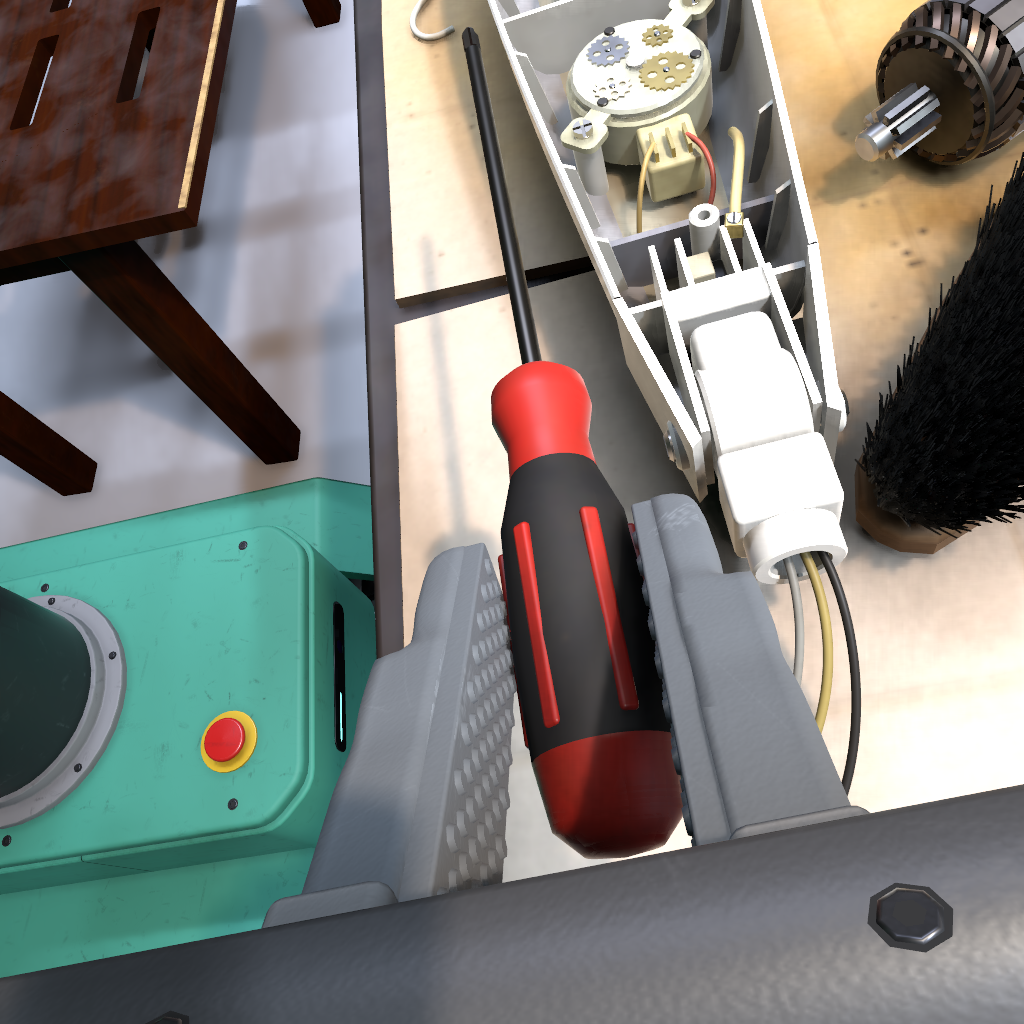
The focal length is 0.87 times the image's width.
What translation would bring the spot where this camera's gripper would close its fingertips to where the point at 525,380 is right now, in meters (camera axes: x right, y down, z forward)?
(-0.008, -0.034, 0.008)

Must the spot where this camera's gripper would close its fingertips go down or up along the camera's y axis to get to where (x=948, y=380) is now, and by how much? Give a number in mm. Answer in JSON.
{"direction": "up", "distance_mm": 41}

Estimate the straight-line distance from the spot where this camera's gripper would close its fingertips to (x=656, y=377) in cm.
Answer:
7.6

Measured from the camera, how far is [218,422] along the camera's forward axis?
1.161 m

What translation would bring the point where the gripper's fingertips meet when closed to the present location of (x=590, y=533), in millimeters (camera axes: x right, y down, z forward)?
(2, -7, -10)

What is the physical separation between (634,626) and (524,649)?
0.017 metres

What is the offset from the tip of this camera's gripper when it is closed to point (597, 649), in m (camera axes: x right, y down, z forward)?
(0.002, 0.010, -0.020)

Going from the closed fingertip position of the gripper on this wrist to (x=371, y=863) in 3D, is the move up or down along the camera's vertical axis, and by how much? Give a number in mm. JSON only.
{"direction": "down", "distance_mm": 25}

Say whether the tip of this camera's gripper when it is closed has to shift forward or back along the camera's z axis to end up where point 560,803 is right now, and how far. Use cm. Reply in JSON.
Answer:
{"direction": "back", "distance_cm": 2.5}

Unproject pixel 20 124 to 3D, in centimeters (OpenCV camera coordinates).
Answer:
(-45.6, -35.9, 82.9)

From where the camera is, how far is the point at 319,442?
3.629 ft

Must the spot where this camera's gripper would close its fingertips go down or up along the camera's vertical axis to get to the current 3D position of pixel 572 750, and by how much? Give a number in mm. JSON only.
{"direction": "down", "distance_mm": 24}

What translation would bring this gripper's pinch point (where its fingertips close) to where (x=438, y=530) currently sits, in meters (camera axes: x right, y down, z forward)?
(-0.032, -0.005, 0.113)

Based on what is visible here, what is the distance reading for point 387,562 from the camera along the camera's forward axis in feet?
0.887

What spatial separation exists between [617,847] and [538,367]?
8.2 cm

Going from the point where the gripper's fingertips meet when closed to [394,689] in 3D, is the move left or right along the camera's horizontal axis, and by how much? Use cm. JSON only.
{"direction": "left", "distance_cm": 2.5}

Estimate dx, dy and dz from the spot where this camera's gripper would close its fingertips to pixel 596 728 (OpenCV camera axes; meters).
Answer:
(0.002, 0.020, -0.025)

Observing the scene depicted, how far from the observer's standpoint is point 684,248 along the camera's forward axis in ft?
0.835

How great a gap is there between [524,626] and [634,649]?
1.8cm

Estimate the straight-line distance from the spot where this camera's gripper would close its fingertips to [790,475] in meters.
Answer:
0.069
